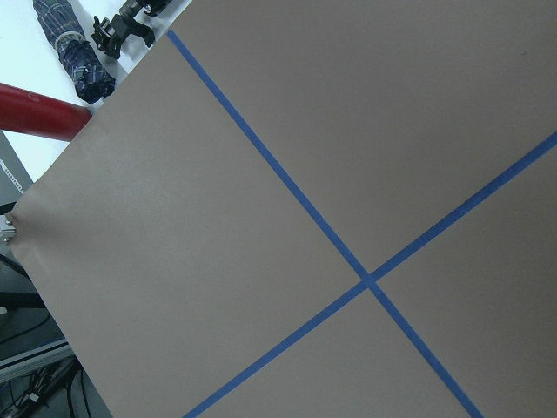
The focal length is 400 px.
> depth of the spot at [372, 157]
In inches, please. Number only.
17.2
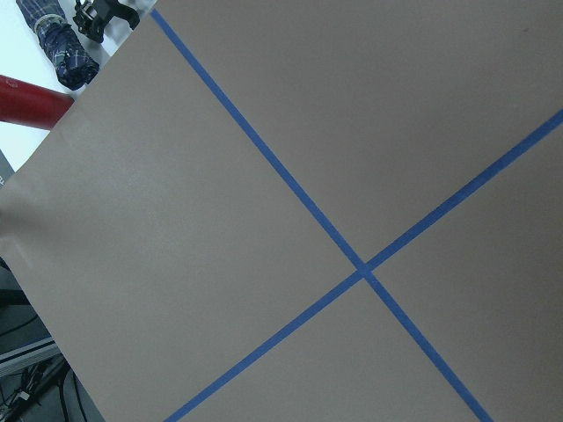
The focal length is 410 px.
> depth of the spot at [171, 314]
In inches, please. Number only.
19.8
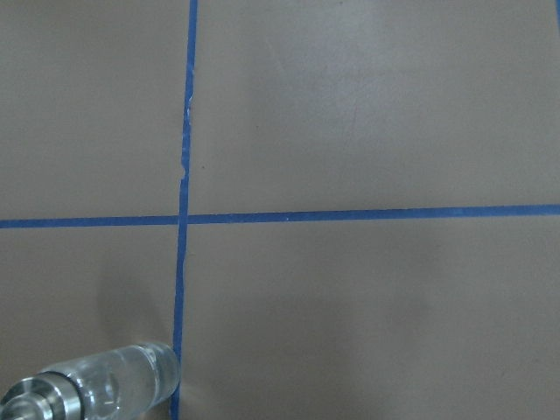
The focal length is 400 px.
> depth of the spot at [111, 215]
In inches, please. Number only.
17.8
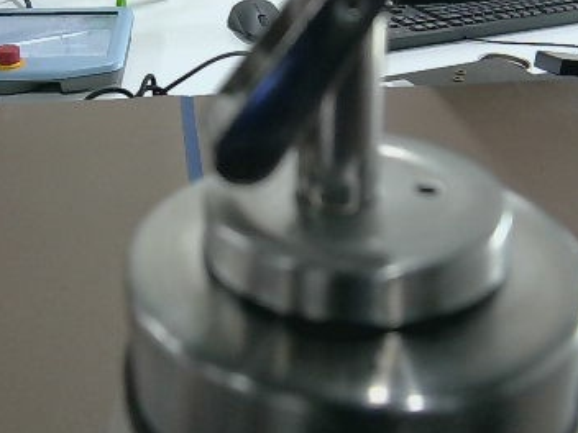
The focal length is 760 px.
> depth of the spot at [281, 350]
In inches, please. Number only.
6.0
